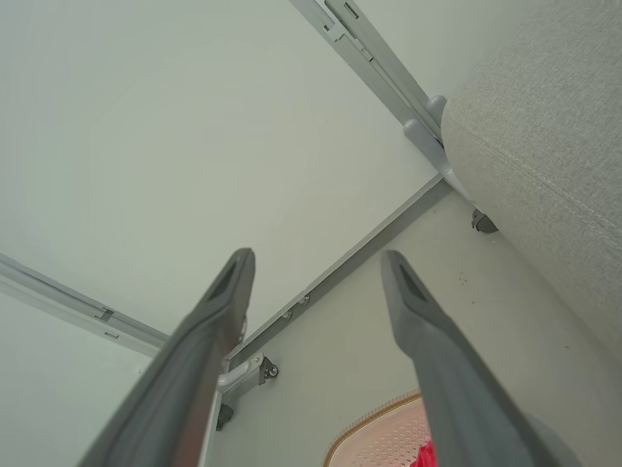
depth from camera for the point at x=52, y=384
0.699 m or so.
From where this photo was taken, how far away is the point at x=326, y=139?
About 0.722 m.
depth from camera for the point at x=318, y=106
Maybe 0.685 m.
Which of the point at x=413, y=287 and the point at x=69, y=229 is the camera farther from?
My answer is the point at x=69, y=229.
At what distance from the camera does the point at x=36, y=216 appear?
It's about 0.768 m away.
